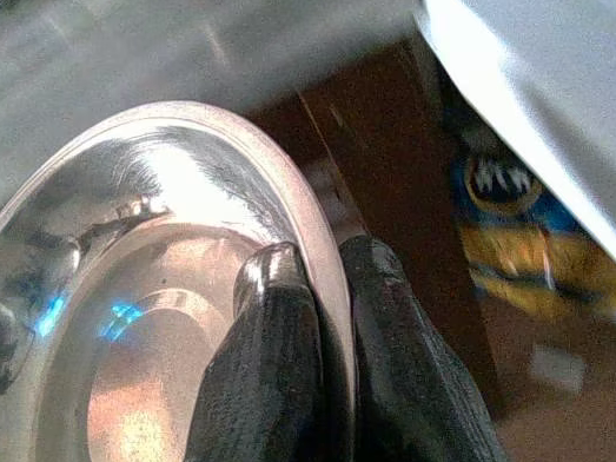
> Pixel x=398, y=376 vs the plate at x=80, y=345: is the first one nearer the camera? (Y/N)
Y
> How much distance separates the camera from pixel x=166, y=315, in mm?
153 mm
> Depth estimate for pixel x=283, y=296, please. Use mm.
73 mm
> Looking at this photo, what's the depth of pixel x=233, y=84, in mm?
202 mm
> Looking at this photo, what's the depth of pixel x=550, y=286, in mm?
633 mm
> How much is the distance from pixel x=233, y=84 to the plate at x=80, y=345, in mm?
121 mm
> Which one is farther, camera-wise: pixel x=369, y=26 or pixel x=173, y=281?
Pixel x=369, y=26
